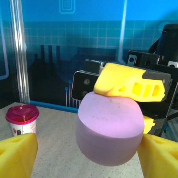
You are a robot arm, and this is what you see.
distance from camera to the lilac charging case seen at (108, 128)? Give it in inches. 3.0 inches.
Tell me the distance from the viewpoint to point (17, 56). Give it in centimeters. 72.0 centimeters.
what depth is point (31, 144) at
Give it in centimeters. 8.5 centimeters.
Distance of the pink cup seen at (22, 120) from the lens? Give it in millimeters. 395 millimeters.
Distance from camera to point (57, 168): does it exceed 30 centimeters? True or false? True.
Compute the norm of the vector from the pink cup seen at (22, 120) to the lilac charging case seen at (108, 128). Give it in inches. 14.9 inches.
